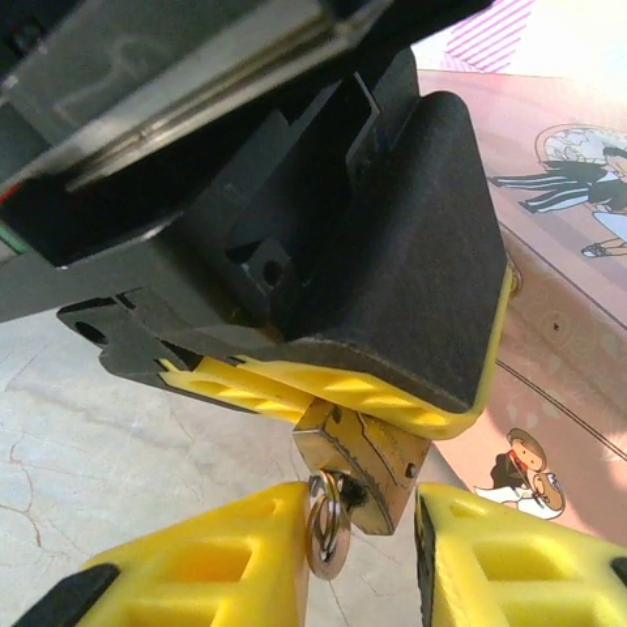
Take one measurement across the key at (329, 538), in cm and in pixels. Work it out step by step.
True span ≈ 1.8 cm
Endpoints: (329, 472), (329, 579)
Apparent span = 579 − 472 = 107 px
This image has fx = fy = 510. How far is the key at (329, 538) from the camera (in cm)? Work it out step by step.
Depth = focal length × true span ÷ apparent span = 510 × 1.8 ÷ 107 = 8.6 cm
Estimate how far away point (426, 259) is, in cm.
7.4
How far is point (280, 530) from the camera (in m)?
0.072
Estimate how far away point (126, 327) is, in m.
0.077
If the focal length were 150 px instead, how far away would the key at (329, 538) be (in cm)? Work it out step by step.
Depth = focal length × true span ÷ apparent span = 150 × 1.8 ÷ 107 = 2.5 cm
